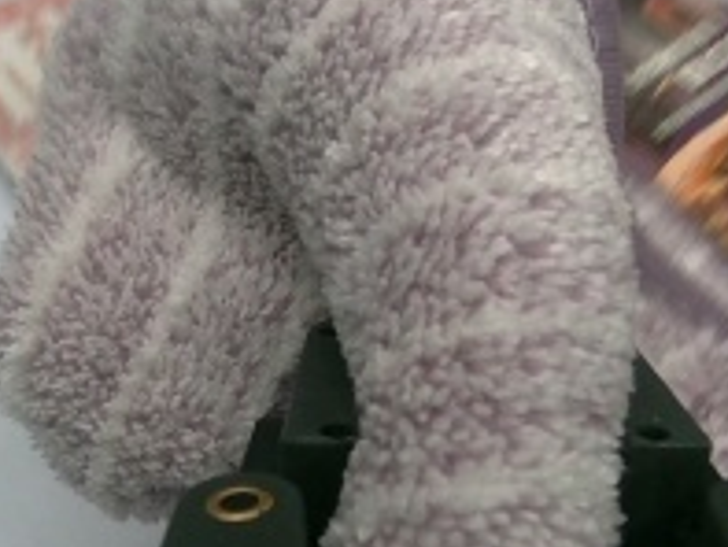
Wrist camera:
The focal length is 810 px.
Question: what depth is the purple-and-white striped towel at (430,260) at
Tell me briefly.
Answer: 6.4 cm, roughly.

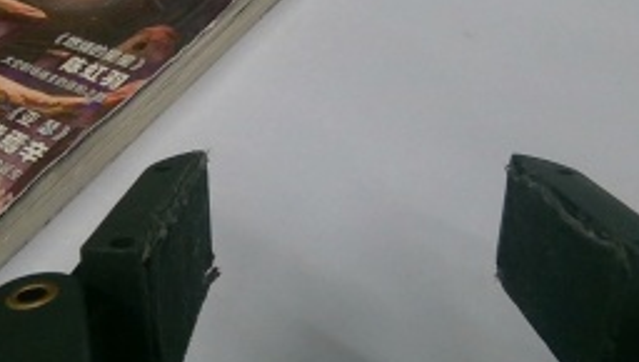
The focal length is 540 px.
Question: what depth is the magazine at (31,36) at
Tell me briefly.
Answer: 18.1 cm, roughly.

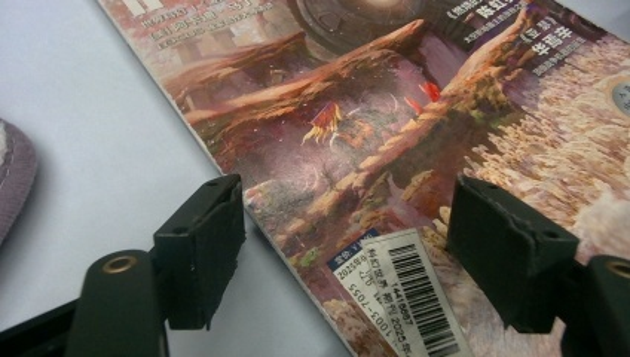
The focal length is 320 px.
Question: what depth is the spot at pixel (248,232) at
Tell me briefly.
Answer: 10.8 cm, roughly.

